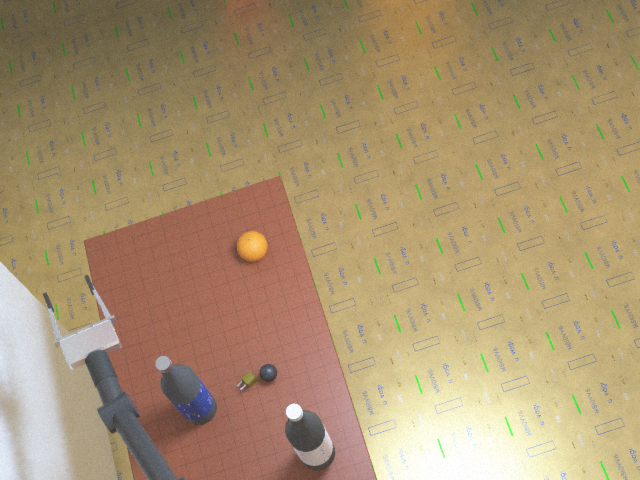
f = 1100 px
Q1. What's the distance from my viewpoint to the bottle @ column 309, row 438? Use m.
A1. 2.16 metres.

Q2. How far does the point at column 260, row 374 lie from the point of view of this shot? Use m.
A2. 2.42 metres.

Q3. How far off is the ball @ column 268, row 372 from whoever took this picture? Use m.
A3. 2.41 metres.

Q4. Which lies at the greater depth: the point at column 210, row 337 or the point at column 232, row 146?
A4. The point at column 232, row 146.

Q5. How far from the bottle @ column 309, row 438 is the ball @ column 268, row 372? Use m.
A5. 0.29 metres.

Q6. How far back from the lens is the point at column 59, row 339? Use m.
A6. 2.22 metres.

